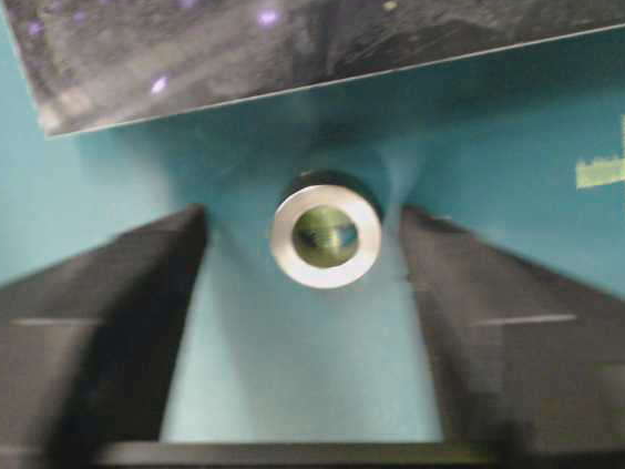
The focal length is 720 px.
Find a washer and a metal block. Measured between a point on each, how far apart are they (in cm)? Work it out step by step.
Washer: pixel (325, 236), depth ~ 16.7 cm
Metal block: pixel (288, 13), depth ~ 12.5 cm
Gap in the image plane ~ 4.1 cm
Depth gap = 16.7 - 12.5 = 4.2 cm
Distance = sqrt(gap in the image plane**2 + depth gap**2) = sqrt(4.1**2 + 4.2**2) = 5.9 cm
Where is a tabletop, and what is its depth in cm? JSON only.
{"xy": [288, 379], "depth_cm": 18.4}
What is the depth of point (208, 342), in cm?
18.1
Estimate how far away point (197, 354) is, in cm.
18.3
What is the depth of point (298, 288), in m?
0.173
